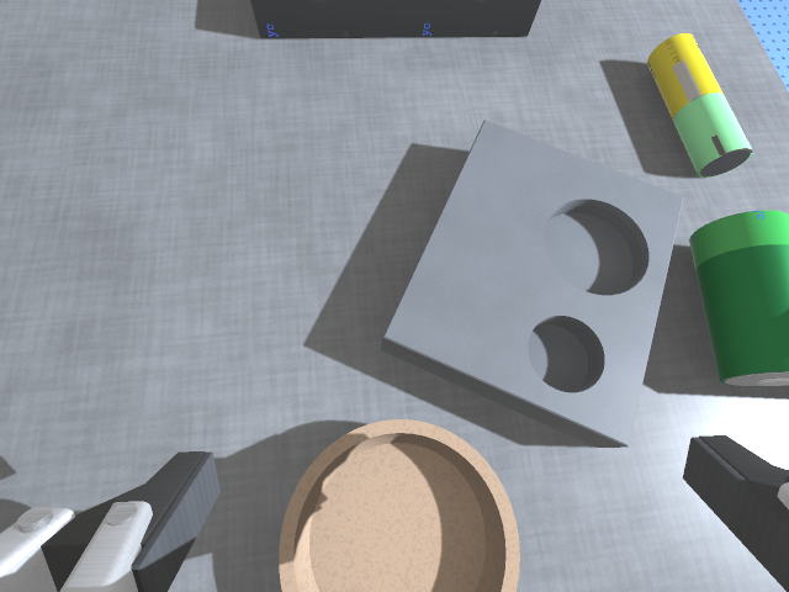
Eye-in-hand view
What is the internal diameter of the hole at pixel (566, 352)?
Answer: 2.7 cm
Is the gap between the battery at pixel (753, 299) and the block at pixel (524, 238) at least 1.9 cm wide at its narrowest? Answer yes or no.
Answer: no
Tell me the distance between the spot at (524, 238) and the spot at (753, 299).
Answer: 8.3 cm
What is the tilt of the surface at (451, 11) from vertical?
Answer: 0 deg
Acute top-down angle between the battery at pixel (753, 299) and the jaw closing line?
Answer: 85 deg
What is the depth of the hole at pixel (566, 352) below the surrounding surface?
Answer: 1.1 cm
